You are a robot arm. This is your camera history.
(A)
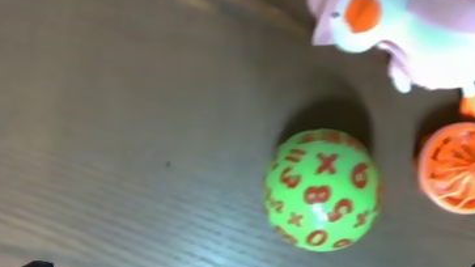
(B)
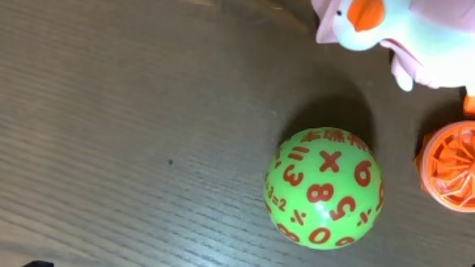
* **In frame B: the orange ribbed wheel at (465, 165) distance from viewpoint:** 23.2 centimeters
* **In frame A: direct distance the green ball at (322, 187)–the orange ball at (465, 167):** 9.1 centimeters
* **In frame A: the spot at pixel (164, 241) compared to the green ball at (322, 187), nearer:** The green ball at (322, 187)
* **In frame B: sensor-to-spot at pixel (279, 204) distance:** 21.7 centimeters
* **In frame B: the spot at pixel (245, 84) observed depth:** 27.2 centimeters
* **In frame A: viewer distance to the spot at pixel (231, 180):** 27.6 centimeters
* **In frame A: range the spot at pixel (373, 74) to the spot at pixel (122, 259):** 20.4 centimeters
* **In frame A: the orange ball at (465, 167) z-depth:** 23.2 centimeters
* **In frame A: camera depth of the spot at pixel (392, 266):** 26.5 centimeters
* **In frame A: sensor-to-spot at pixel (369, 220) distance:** 21.4 centimeters
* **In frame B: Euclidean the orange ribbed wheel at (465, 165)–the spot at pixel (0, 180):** 29.6 centimeters
